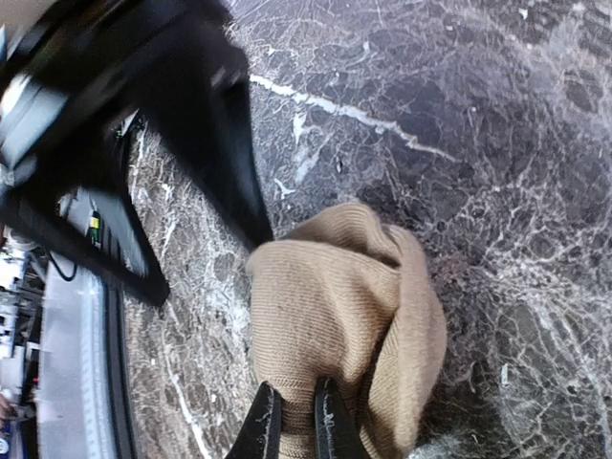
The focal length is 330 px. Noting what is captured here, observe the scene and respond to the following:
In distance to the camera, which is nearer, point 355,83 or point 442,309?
point 442,309

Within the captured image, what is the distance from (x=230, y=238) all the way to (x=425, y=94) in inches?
4.58

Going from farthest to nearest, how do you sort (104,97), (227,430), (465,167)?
1. (227,430)
2. (465,167)
3. (104,97)

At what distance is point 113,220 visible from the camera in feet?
0.408

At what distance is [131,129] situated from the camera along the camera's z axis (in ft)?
1.414

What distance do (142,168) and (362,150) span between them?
0.273 metres

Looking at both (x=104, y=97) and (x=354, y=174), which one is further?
(x=354, y=174)

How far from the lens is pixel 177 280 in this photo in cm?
19.3

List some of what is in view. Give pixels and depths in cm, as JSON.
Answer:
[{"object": "dark brown white-veined marble table", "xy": [496, 143], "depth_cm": 9.1}]

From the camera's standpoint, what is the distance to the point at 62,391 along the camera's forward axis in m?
0.323

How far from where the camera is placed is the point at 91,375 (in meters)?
0.254

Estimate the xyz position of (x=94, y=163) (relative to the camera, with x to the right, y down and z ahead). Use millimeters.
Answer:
(-79, -26, 109)

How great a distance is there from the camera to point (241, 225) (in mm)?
101

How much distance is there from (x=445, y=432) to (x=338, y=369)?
0.123 ft

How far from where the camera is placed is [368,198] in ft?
0.393

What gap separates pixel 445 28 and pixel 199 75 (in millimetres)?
117

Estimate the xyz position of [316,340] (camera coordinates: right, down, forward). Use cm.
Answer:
(0.5, 3.0, 8.5)

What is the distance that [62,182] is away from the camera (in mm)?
95
